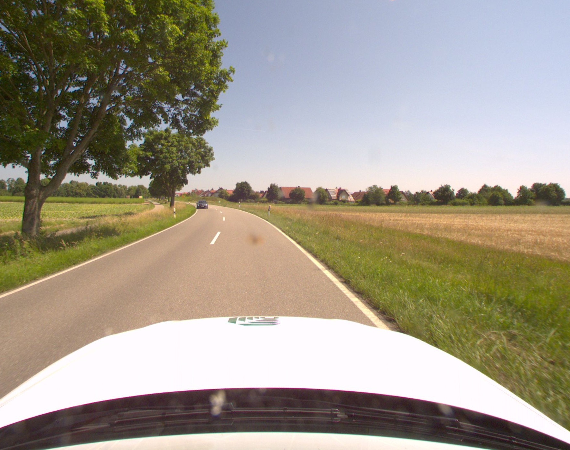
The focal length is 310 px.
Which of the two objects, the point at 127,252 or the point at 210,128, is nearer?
the point at 127,252

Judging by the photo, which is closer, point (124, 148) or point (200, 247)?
point (200, 247)

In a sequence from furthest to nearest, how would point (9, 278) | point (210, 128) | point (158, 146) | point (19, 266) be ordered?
point (158, 146)
point (210, 128)
point (19, 266)
point (9, 278)

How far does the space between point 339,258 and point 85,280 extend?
5.17 m

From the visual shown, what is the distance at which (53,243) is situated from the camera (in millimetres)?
10455

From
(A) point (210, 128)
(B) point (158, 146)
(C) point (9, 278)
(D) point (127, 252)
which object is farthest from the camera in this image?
(B) point (158, 146)

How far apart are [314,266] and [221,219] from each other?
17623mm

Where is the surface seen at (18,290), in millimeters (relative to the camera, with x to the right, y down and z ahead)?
(-4704, 1151, 5093)

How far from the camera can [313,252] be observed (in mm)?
8843

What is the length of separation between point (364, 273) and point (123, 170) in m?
14.1

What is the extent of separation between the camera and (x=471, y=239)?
51.2ft

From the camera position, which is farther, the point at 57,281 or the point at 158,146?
the point at 158,146

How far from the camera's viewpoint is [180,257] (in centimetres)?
819

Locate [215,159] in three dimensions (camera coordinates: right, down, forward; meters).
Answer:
(-9.38, -8.49, 39.65)

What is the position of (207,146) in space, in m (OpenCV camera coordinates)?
(-9.93, -9.73, 37.76)

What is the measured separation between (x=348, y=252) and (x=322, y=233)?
6.00 metres

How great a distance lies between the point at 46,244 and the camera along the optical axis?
31.0ft

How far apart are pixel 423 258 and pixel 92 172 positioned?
48.2 feet

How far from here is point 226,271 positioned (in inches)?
265

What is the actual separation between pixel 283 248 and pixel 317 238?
1.71m

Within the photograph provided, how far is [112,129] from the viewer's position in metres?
11.6

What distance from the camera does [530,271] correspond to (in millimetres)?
7225

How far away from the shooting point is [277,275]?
20.7 feet
